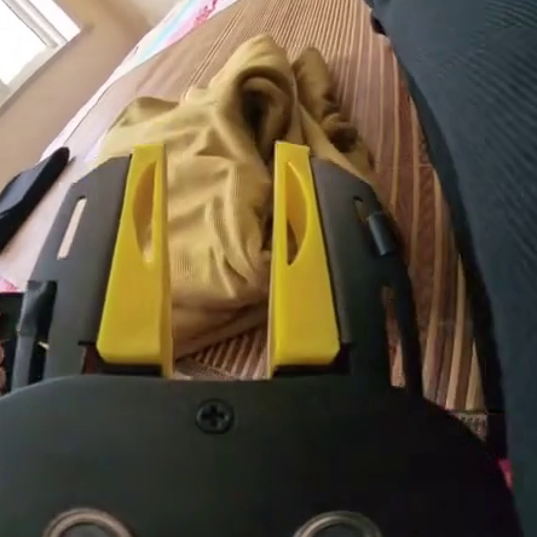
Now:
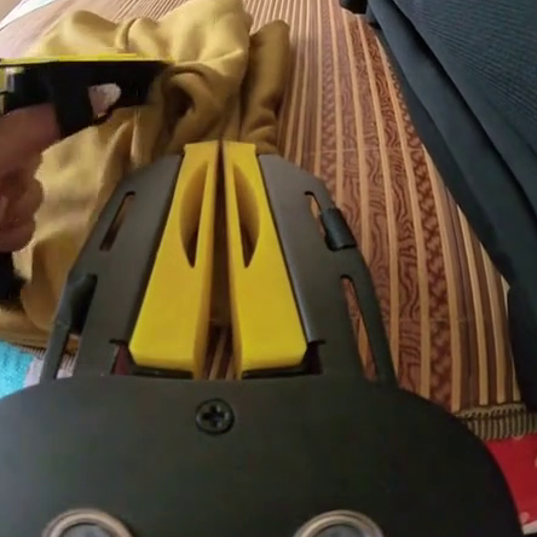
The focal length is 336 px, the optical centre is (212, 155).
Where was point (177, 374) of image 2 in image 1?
on the gripper
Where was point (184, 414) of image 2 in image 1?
on the gripper
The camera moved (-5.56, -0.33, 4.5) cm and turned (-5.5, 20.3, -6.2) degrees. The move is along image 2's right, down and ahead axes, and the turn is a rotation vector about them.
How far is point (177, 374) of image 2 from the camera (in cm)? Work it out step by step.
Same point in image 1: it moves with the camera, so can't triangulate
Estimated depth: about 5.8 cm
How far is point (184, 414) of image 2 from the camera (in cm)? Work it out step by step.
Same point in image 1: it moves with the camera, so can't triangulate
Estimated depth: about 4.4 cm
